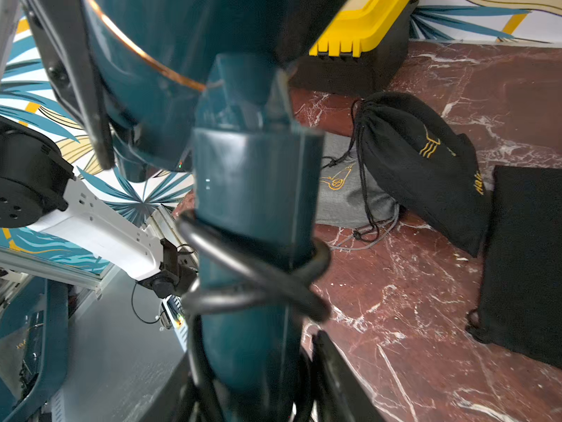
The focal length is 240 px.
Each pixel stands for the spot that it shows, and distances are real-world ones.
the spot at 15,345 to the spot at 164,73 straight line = 1069 mm
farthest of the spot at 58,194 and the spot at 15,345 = The spot at 15,345
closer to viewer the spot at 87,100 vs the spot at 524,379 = The spot at 87,100
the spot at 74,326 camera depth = 652 mm
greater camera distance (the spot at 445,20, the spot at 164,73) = The spot at 445,20
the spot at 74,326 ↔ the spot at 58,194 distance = 635 mm
